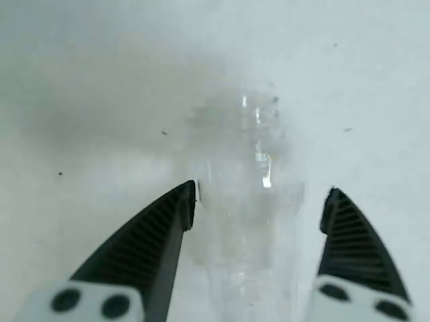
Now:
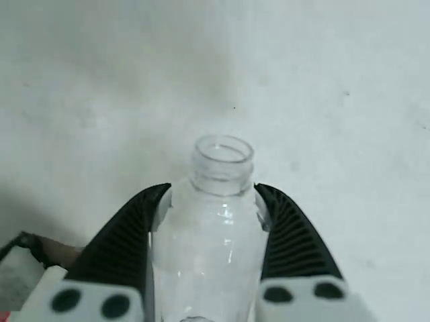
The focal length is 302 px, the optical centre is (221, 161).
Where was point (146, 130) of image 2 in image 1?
out of view
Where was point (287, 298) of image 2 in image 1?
on the gripper
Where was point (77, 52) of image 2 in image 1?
out of view
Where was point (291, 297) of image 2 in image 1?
on the gripper
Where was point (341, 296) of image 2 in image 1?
on the gripper
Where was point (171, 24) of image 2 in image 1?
out of view
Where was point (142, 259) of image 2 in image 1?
on the gripper
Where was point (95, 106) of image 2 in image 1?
out of view
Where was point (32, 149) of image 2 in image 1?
out of view
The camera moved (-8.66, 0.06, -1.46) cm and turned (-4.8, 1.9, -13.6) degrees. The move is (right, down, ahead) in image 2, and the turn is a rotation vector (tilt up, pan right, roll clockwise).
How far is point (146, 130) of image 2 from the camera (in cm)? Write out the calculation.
Match in image 1: out of view, so can't triangulate
Depth ≈ 15.7 cm
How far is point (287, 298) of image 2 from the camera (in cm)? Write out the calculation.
Match in image 1: it moves with the camera, so can't triangulate
Depth ≈ 7.5 cm
